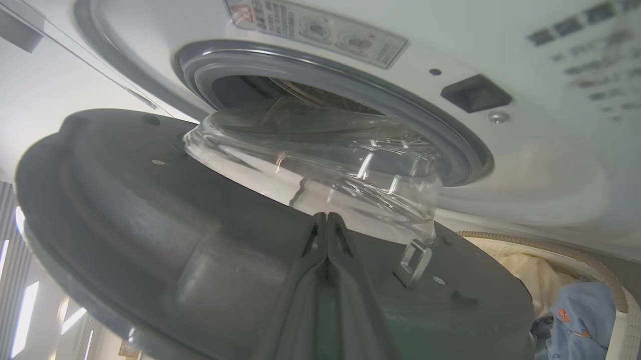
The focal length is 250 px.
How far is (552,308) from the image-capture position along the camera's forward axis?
1.099ft

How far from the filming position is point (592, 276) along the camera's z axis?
31.9 centimetres

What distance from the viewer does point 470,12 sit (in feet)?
0.24

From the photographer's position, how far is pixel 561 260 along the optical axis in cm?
33.5

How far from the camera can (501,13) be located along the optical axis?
0.07m

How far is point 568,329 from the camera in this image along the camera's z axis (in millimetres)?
317

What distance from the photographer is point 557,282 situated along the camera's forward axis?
36.5cm

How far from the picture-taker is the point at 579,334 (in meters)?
0.31
